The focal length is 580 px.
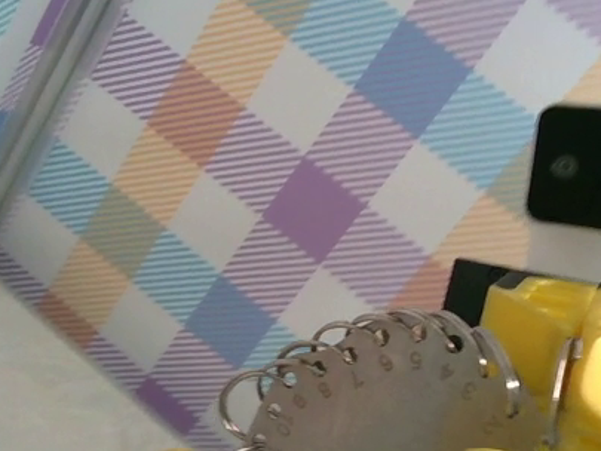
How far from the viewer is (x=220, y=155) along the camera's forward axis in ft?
2.23

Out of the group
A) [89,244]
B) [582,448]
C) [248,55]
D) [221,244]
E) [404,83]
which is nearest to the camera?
[582,448]

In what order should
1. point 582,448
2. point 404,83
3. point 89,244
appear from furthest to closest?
1. point 89,244
2. point 404,83
3. point 582,448

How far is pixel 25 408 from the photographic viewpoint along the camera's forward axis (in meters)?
0.58

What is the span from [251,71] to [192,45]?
7.6 cm

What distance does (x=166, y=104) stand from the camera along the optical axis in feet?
2.26

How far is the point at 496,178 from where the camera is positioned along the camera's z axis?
0.60 meters

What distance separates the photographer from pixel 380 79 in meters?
0.61

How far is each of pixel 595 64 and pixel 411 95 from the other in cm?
17.7

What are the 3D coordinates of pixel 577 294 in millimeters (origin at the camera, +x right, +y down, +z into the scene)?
(74, 18, 151)

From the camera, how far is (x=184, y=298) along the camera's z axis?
72.1 cm

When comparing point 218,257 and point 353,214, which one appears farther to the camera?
point 218,257

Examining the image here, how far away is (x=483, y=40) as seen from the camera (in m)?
0.58

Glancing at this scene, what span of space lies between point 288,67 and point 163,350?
0.38 meters

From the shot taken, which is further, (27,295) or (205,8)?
(27,295)

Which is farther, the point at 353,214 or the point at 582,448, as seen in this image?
the point at 353,214

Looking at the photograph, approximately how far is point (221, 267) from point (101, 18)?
313mm

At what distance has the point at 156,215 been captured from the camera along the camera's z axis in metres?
0.71

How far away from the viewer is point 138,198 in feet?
2.36

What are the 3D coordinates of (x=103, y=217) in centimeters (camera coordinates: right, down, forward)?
(-24.5, -0.9, 73.6)

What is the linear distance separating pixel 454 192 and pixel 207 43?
31.8cm

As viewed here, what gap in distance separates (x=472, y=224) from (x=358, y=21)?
0.24 meters

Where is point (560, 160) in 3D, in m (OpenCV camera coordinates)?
(0.089, -0.022, 0.197)
